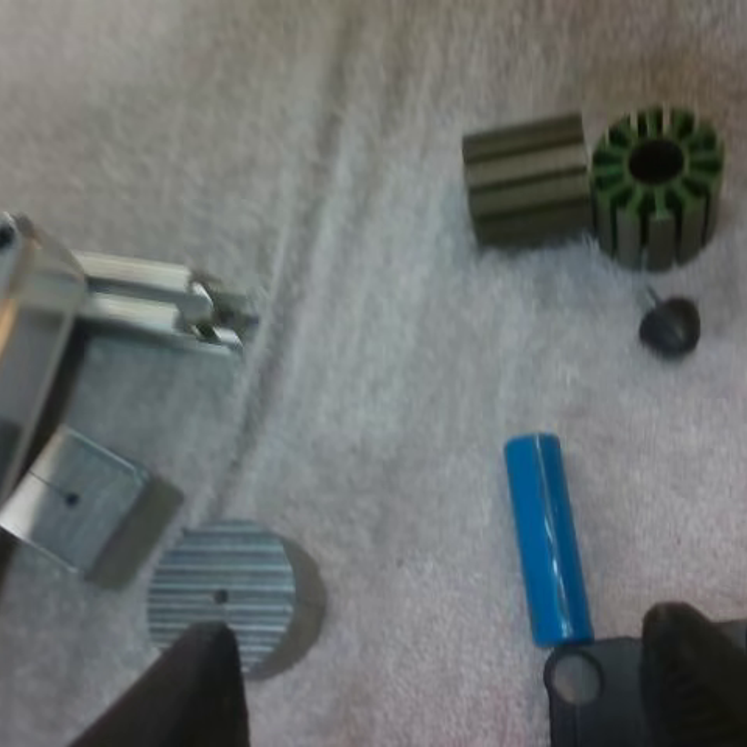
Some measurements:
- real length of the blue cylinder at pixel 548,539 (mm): 64
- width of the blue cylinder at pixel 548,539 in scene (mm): 18
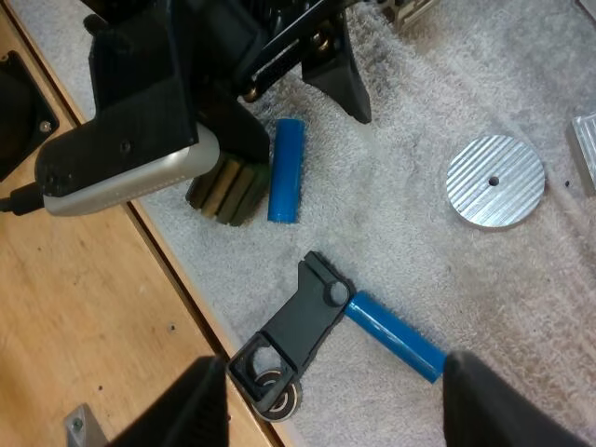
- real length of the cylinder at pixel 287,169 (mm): 64
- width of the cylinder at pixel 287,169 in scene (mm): 19
